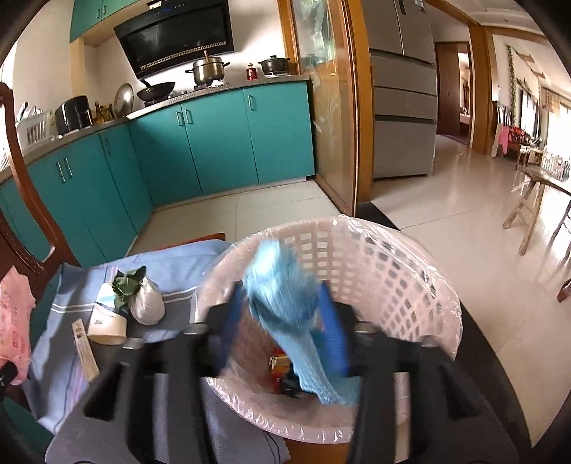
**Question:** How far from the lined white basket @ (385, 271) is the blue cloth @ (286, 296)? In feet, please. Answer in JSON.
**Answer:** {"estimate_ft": 0.8}

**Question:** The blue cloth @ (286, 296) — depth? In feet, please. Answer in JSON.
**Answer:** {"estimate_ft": 0.4}

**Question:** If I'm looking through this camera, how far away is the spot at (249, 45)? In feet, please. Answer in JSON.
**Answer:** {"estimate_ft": 4.4}

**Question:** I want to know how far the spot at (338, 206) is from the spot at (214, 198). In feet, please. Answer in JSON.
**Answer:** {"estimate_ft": 2.9}

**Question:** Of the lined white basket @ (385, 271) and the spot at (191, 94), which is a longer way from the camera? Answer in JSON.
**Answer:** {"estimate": "spot at (191, 94)"}

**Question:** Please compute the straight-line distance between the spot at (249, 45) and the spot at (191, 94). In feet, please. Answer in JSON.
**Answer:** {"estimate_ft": 2.6}

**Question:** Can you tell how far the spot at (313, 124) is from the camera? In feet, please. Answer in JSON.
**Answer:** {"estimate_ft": 4.6}

